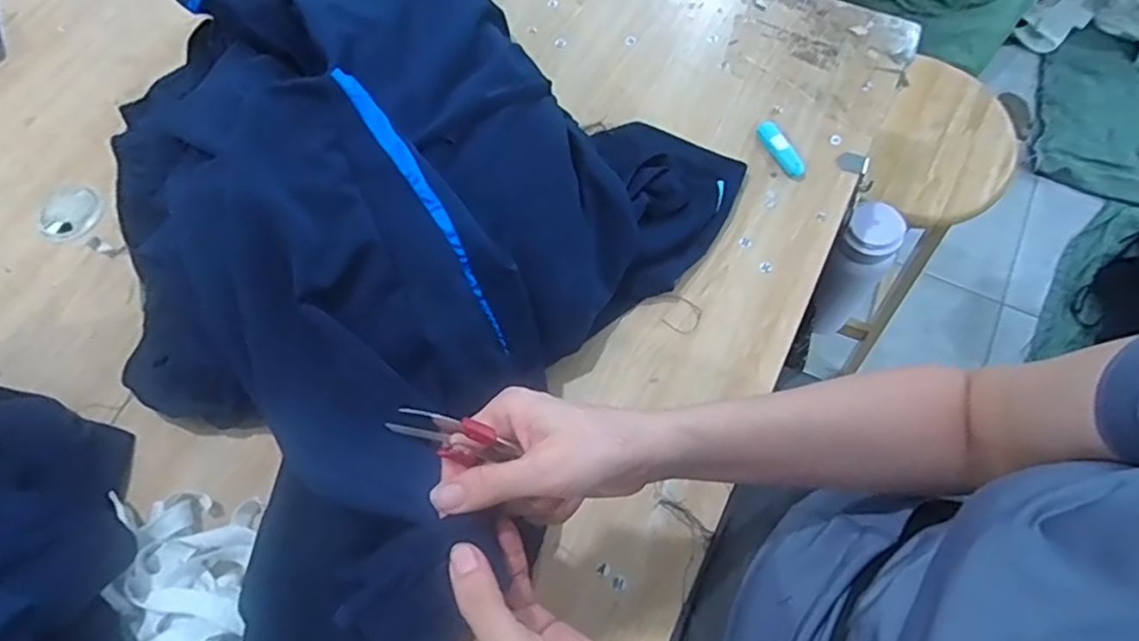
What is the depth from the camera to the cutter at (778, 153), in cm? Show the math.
Opposite edges: (760, 123), (803, 178)
Physical span across the view ~ 7.1 cm
Apparent span = sqrt((803 - 760)**2 + (178 - 123)**2) = 70 px
Focal length ~ 640 px
Distance = focal length * physical span / apparent span = 640 * 7.1 / 70 = 64.9 cm
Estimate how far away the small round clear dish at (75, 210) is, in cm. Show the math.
Opposite edges: (39, 214), (102, 214)
Physical span across the view ~ 6.4 cm
Apparent span = 102 - 39 = 63 px
Distance = focal length * physical span / apparent span = 640 * 6.4 / 63 = 65.0 cm
